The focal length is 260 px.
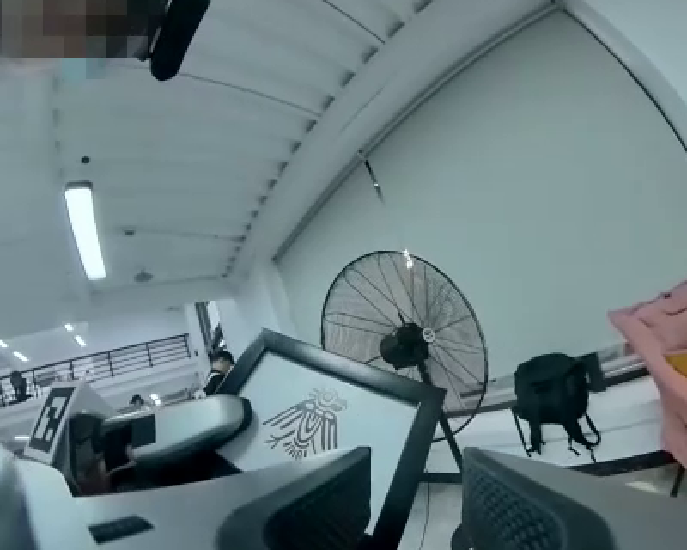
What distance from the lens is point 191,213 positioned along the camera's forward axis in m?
2.631

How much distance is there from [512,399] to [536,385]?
42.2 centimetres

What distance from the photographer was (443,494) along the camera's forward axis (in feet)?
4.043

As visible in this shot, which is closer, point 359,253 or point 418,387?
point 418,387

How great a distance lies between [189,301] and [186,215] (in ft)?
5.210

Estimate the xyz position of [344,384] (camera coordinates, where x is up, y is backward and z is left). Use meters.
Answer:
(-0.071, -0.162, 0.002)

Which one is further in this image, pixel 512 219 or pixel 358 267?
pixel 512 219

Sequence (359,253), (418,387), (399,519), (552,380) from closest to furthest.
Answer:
(399,519), (418,387), (552,380), (359,253)

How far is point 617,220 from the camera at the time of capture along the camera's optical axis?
32.45 inches

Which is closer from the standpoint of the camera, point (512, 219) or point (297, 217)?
point (512, 219)

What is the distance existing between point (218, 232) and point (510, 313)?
309.7 centimetres

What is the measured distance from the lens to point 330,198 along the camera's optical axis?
2507 millimetres

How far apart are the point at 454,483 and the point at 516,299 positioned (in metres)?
1.320

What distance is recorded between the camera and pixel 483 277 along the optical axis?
138.4 cm

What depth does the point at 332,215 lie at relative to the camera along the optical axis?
97.97 inches

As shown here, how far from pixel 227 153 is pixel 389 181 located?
1378mm

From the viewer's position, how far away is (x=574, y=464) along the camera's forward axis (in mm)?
722

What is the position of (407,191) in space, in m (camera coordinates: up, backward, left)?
(0.605, -1.821, -0.437)

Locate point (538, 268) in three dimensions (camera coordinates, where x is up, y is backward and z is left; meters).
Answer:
(0.071, -1.137, -1.016)

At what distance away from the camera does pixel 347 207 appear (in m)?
2.320

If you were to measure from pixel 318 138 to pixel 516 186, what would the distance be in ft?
5.294

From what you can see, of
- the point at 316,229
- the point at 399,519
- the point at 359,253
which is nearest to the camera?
the point at 399,519

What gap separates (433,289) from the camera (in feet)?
3.301
